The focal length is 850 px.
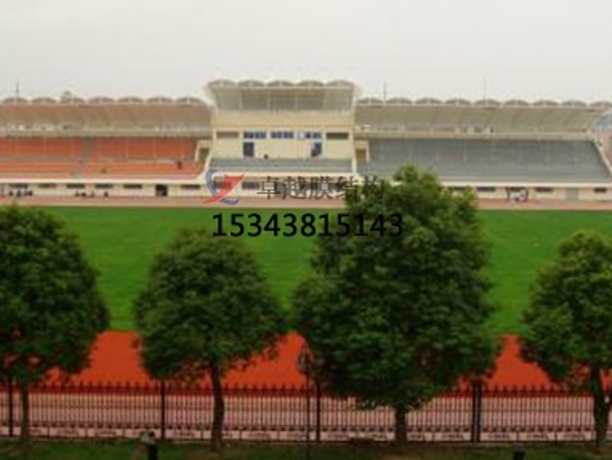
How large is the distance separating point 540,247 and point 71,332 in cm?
3052

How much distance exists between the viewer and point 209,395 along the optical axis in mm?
19001

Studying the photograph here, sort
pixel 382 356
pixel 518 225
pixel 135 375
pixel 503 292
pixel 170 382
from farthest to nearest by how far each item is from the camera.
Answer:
pixel 518 225
pixel 503 292
pixel 135 375
pixel 170 382
pixel 382 356

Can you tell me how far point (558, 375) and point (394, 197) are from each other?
4.43 meters

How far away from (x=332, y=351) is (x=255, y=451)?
2667mm

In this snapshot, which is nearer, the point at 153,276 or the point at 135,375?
the point at 153,276

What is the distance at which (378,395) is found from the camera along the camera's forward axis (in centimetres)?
1515

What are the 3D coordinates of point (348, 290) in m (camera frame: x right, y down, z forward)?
(0.77, 1.10, 15.47)

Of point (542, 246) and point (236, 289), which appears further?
point (542, 246)

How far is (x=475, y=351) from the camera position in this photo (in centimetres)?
1530

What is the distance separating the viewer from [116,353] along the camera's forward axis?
74.3ft

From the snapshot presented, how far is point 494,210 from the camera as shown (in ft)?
212

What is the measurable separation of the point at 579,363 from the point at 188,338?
23.2 feet

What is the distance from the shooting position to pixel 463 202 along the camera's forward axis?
16212mm

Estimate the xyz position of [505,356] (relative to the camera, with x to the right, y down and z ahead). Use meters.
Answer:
(5.33, 3.38, 22.94)

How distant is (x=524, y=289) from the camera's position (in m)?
30.7

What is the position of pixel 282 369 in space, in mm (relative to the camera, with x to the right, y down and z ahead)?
(-588, 3528, 21711)

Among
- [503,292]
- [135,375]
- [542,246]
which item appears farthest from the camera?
[542,246]

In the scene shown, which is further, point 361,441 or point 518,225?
point 518,225

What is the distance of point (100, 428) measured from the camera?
17.2 metres

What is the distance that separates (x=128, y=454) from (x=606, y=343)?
899 cm

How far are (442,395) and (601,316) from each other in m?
3.24

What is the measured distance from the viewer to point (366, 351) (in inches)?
586
